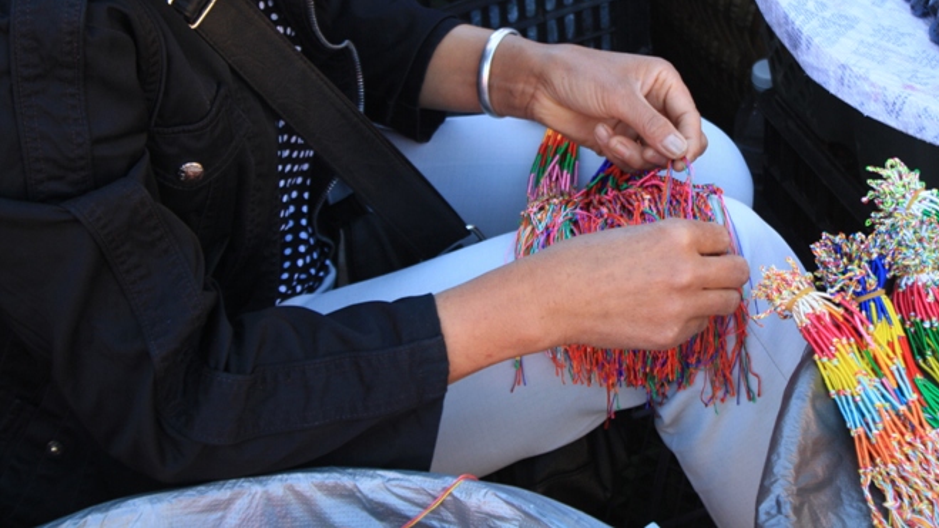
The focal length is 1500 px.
Quick one: is the braided thread tassel located at 623,211 under 0.4 meters wide? (yes/no) Answer: Yes
What is the longest dimension of the silver bangle bracelet located at 486,69? Reply in plain English. Answer: Roughly 0.065 meters at its longest.
How far is it from the silver bangle bracelet located at 486,69 over to the braided thread tassel located at 623,211? Reply in plain English. Answer: roughly 0.180 meters
